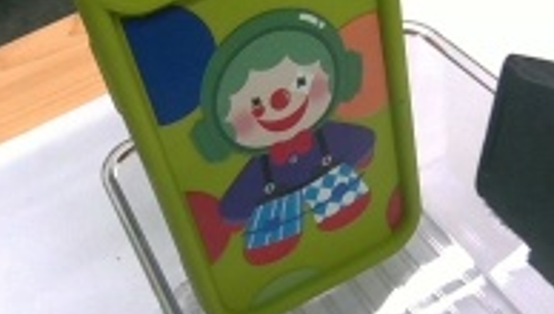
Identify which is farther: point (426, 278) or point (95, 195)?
point (95, 195)

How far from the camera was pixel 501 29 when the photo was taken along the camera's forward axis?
287 mm

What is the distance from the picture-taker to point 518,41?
28.2cm

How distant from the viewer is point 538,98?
3.60 inches

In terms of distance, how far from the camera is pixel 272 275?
7.55 inches

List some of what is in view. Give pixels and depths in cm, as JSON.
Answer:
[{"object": "case", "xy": [249, 32], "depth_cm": 14.8}]

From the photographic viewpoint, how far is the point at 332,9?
0.509ft

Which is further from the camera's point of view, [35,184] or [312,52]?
[35,184]

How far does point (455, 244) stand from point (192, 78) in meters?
0.117

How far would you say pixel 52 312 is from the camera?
21.2 cm

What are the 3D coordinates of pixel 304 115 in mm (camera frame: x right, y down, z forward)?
(6, -11, 168)

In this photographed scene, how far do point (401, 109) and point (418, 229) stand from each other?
0.059 meters

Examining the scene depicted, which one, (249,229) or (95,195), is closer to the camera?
(249,229)

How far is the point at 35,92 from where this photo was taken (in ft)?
1.026

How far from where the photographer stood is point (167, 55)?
141 mm

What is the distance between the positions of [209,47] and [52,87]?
7.80 inches

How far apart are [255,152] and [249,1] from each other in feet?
0.137

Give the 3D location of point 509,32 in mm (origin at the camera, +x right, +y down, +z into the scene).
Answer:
(98, -54, 285)
